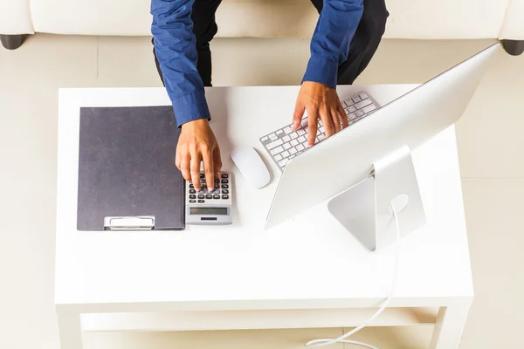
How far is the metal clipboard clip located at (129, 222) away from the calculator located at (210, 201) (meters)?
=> around 0.19 metres
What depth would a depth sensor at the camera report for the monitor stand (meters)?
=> around 2.36 metres
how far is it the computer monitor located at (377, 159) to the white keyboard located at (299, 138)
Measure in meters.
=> around 0.36 metres
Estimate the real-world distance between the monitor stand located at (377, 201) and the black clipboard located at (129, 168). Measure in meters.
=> around 0.59 metres
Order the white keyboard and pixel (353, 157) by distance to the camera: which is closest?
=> pixel (353, 157)
